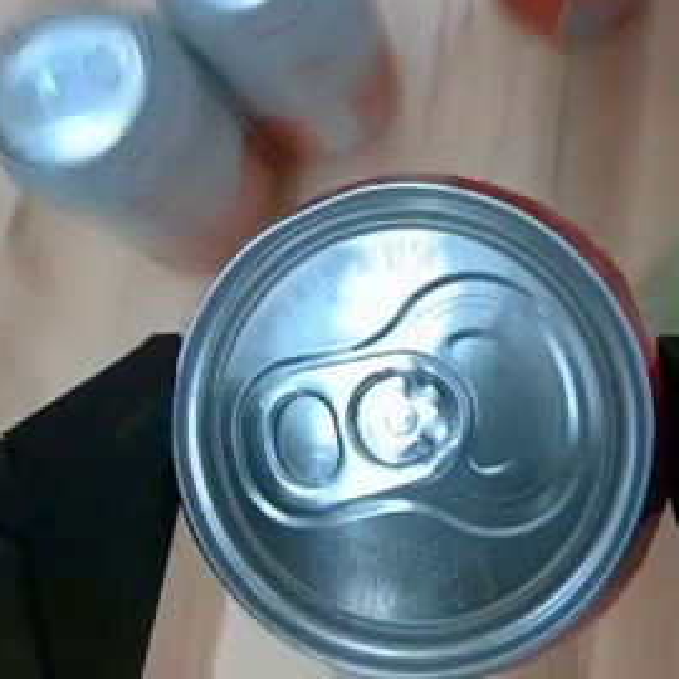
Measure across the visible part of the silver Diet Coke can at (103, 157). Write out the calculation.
Real span ≈ 6.3 cm
Edges: (48, 202), (203, 77)
Apparent span = √((203 - 48)² + (202 - 77)²) = 199 px
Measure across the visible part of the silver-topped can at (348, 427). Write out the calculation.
Real span ≈ 5.4 cm
Edges: (174, 427), (657, 427)
Apparent span = 657 - 174 = 483 px
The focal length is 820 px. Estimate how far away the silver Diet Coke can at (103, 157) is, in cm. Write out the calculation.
Distance = focal length × real span / apparent span = 820 × 6.3 / 199 = 26.0 cm
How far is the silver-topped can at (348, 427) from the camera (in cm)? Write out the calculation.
Distance = focal length × real span / apparent span = 820 × 5.4 / 483 = 9.2 cm
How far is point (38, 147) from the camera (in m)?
0.240
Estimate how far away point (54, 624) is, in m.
0.067
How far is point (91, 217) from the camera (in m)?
0.276
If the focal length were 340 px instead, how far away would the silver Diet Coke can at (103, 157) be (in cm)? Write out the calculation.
Distance = focal length × real span / apparent span = 340 × 6.3 / 199 = 10.8 cm
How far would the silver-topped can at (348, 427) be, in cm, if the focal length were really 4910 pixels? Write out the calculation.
Distance = focal length × real span / apparent span = 4910 × 5.4 / 483 = 54.9 cm
